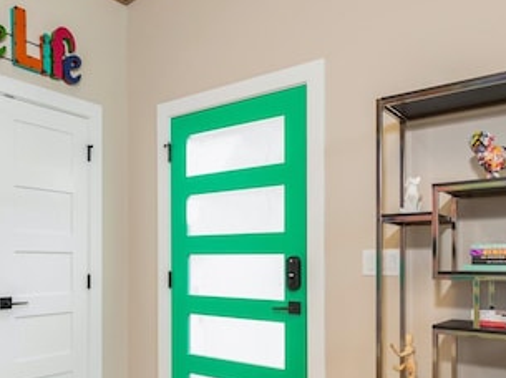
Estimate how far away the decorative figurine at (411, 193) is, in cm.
206.6
